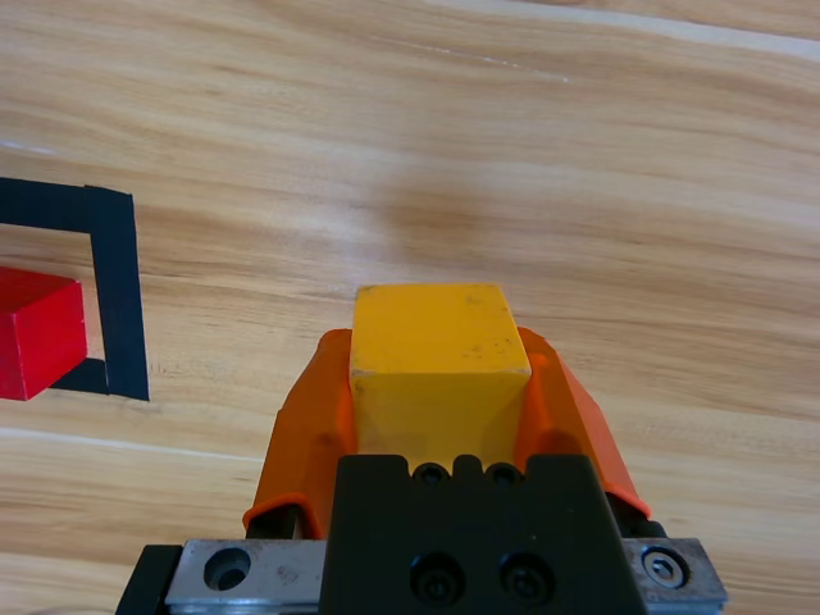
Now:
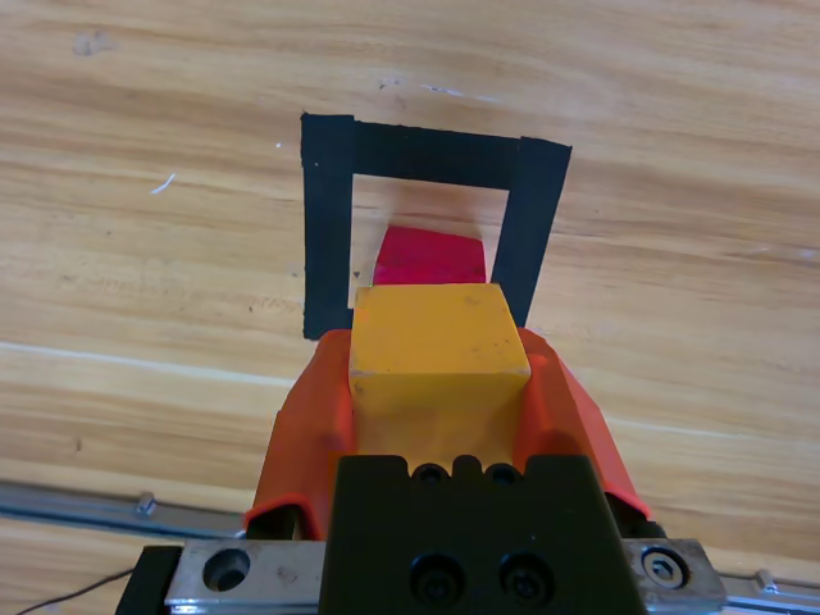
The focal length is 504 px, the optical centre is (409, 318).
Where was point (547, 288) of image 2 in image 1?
[155, 327]
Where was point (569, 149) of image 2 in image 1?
[130, 197]
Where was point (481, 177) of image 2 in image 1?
[61, 222]
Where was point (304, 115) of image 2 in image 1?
out of view
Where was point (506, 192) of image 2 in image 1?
[88, 236]
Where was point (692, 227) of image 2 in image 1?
[264, 268]
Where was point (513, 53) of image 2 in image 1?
[54, 112]
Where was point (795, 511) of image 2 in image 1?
hidden
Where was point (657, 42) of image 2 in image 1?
[174, 106]
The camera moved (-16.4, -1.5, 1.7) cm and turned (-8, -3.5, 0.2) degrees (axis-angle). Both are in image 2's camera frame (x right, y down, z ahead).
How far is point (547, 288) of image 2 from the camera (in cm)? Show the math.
Match in image 1: (155, 327)
Lens distortion: small
Corrected for the turn = (155, 327) rotated by (8, 3.5, -0.2) degrees = (191, 258)
Disparity in x = 191 - 547 = -356 px
Pixels from centre = 191 - 409 = -218 px
Depth = (focal length * move right - pixels from centre * move ahead) / disparity = (504 * (-16.4) - (-218) * 1.7) / (-356) = (-8265.6 - (-370.6)) / (-356) = -7895 / (-356) = 22.2 cm
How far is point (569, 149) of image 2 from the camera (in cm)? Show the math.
Match in image 1: (130, 197)
Lens distortion: small
Corrected for the turn = (130, 197) rotated by (8, 3.5, -0.2) degrees = (157, 126)
Disparity in x = 157 - 569 = -412 px
Pixels from centre = 157 - 409 = -252 px
Depth = (focal length * move right - pixels from centre * move ahead) / disparity = (504 * (-16.4) - (-252) * 1.7) / (-412) = (-8265.6 - (-428.4)) / (-412) = -7837.2 / (-412) = 19.0 cm
